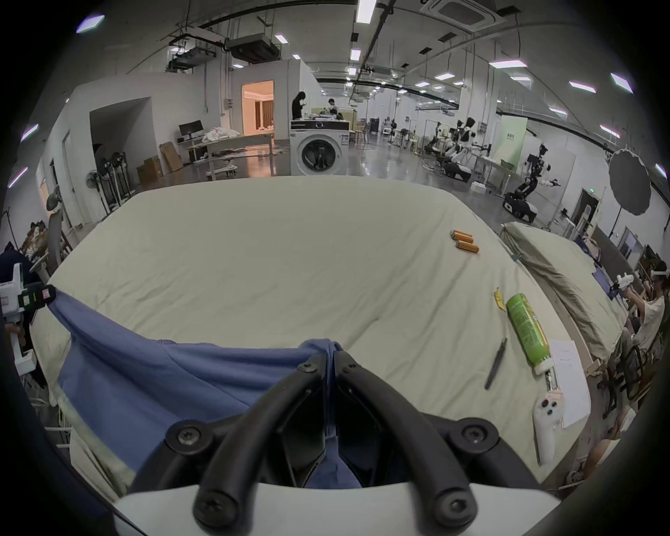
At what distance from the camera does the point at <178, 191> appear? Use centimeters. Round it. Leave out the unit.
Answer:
80
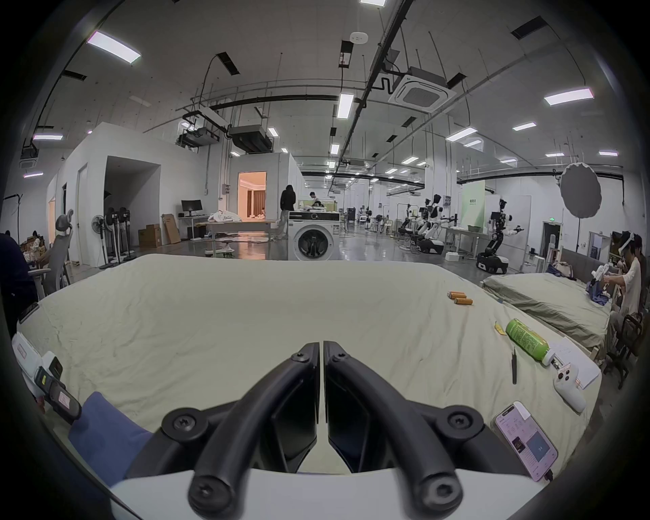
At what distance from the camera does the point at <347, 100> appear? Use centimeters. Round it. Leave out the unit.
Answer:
326
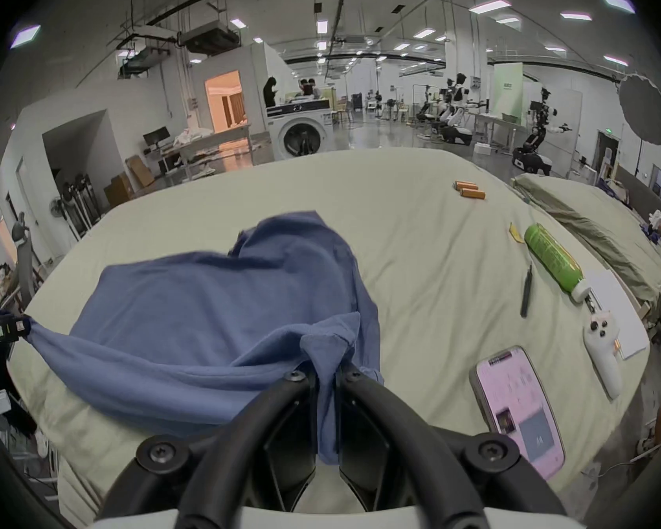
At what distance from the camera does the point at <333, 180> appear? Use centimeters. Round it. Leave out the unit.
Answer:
65
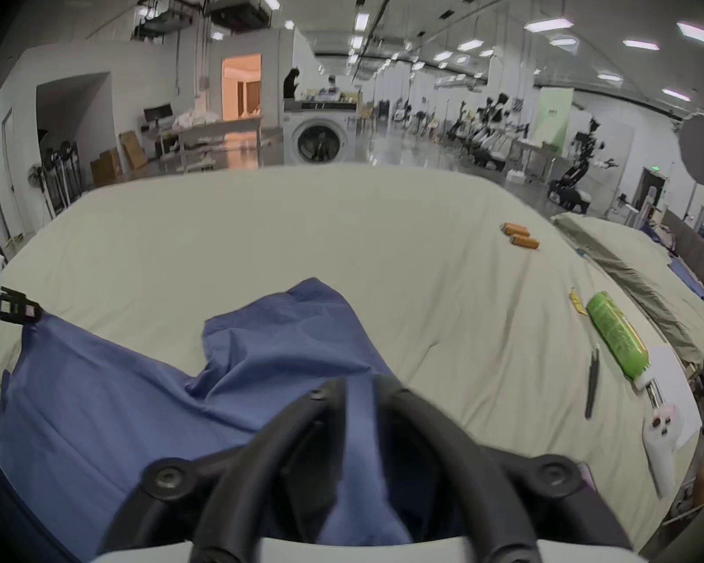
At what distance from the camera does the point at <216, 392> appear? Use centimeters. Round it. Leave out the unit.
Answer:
20
